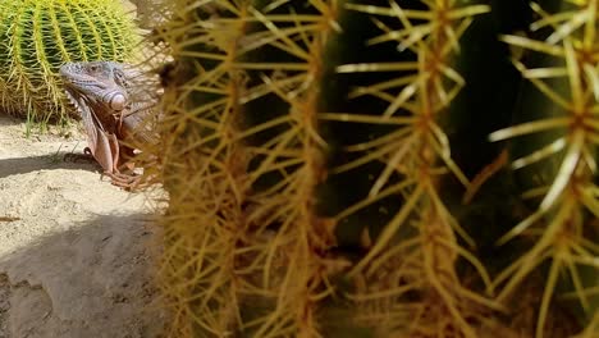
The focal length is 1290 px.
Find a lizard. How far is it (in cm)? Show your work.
Pixel: (109, 114)
Edges: (92, 62), (132, 185)
Span in pixels = sqrt((132 - 92)^2 + (185 - 62)^2) = 129 px
Physical span ≈ 14.0 cm
Depth = focal length * physical span / span in pixels = 1290 * 14.0 / 129 = 140.0 cm
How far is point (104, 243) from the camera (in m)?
1.06
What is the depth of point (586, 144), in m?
0.68
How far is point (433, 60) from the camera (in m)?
0.70
